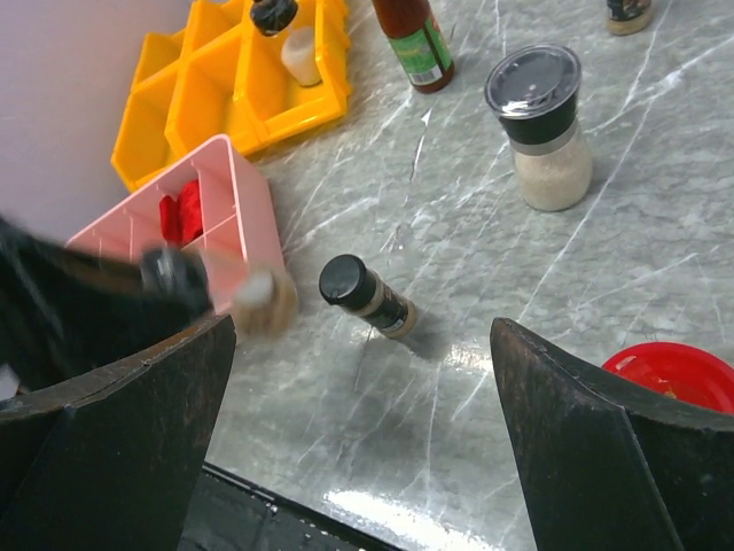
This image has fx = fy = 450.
To grasp the small black-capped spice jar at (350,286), the jaws have to slide left.
The distance between the lens and the small black-capped spice jar at (350,286) is 33.3 cm.
